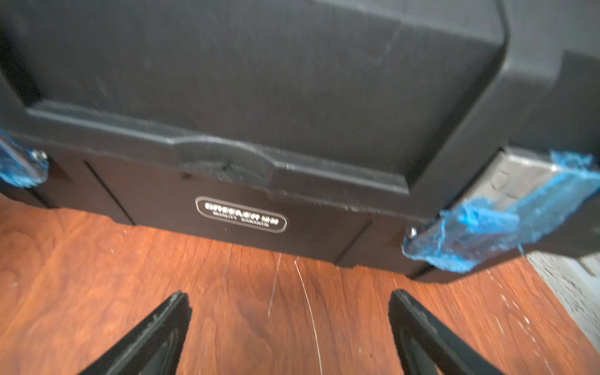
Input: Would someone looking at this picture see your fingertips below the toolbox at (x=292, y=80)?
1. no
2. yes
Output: 2
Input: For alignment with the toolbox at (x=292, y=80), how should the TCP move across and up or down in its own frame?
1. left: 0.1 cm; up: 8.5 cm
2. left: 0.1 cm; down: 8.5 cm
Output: 1
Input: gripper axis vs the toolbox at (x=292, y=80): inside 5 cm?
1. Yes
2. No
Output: 2
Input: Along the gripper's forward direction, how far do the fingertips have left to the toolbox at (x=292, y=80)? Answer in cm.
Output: 2.2 cm
